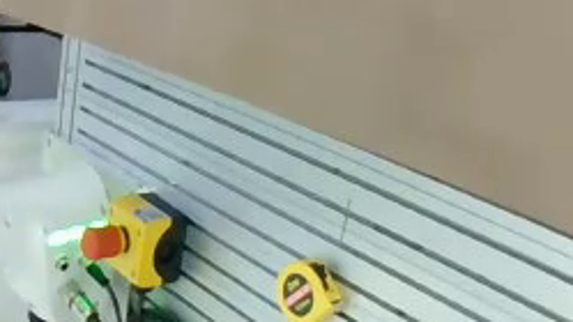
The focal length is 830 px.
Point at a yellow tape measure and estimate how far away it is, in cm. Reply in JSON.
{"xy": [309, 295], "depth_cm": 73.6}
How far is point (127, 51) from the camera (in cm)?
69.6
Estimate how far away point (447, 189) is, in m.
0.63
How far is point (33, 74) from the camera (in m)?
2.84
